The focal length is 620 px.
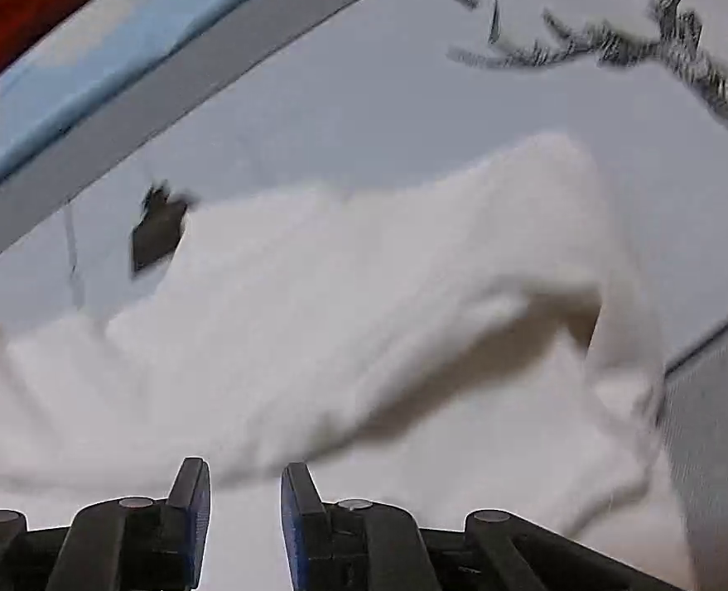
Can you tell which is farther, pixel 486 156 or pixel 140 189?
pixel 140 189

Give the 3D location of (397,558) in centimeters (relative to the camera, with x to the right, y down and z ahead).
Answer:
(0.6, 3.6, 8.1)

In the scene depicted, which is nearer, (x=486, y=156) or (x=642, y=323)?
(x=642, y=323)

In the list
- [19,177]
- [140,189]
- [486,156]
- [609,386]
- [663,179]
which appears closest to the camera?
[609,386]

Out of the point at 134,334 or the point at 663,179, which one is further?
the point at 134,334

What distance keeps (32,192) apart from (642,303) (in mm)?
433

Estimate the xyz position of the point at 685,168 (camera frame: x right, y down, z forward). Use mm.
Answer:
(145, -57, 245)

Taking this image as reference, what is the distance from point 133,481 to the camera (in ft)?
0.867

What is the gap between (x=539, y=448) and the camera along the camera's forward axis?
8.13 inches

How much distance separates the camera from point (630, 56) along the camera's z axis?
287mm

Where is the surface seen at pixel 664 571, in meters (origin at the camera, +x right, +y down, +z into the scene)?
(0.104, 0.087, 0.173)

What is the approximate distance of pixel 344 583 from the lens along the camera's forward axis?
9.3 centimetres

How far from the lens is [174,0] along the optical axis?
0.478 metres

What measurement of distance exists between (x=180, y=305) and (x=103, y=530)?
238 mm

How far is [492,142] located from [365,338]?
0.117 meters

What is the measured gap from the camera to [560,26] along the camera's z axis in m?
0.315

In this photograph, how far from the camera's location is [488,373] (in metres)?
0.225

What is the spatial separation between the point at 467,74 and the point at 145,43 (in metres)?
0.288

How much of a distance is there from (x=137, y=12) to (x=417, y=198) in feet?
1.195

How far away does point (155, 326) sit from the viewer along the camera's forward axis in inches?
12.19

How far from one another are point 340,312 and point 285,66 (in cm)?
19.7

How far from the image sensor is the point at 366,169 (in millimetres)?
313

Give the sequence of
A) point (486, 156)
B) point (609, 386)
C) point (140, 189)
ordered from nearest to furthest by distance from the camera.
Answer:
point (609, 386), point (486, 156), point (140, 189)
